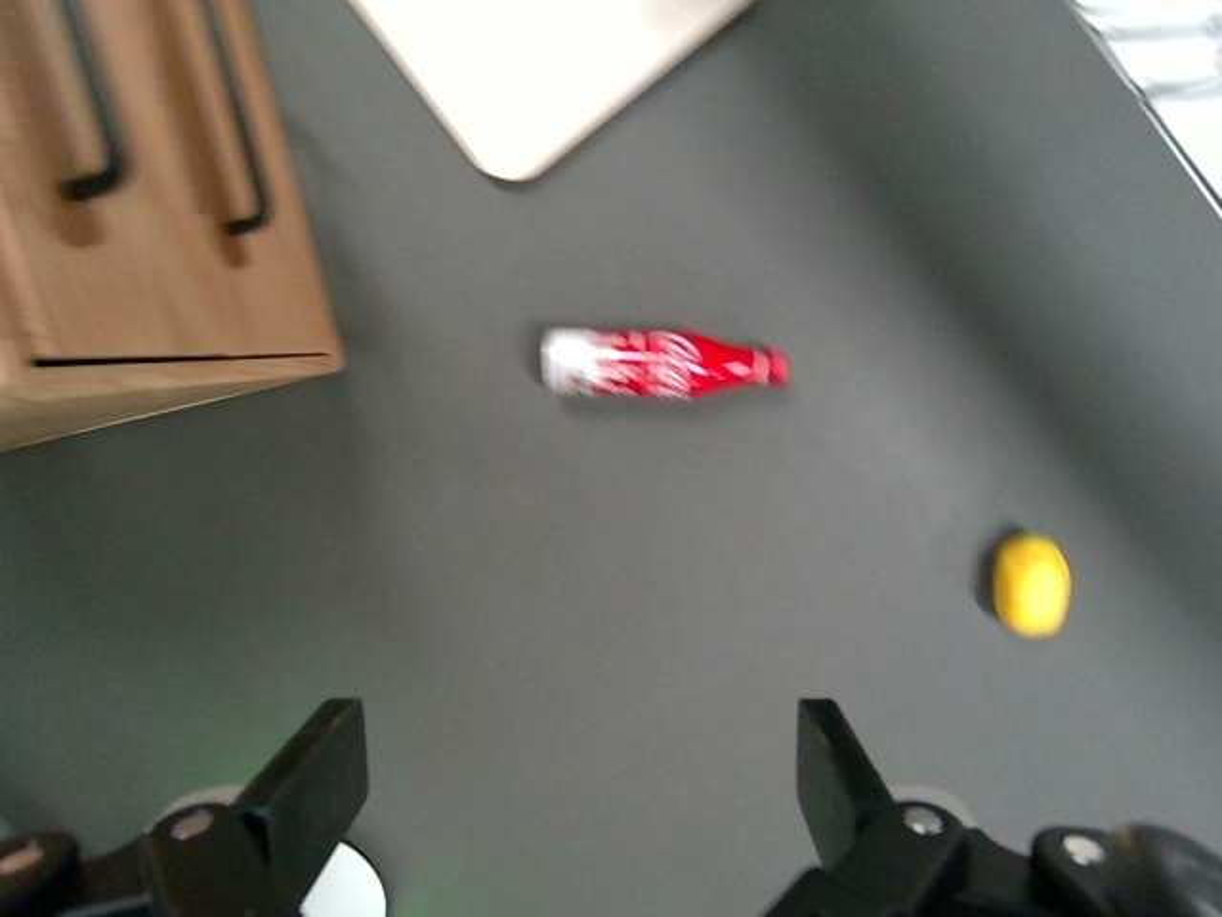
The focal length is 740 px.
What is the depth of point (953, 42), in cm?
56.2
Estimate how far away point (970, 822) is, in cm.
67.3
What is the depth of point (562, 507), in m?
0.642
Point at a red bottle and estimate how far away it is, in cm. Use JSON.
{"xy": [638, 363], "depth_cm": 57.7}
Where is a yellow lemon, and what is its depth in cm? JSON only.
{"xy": [1033, 587], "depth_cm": 59.5}
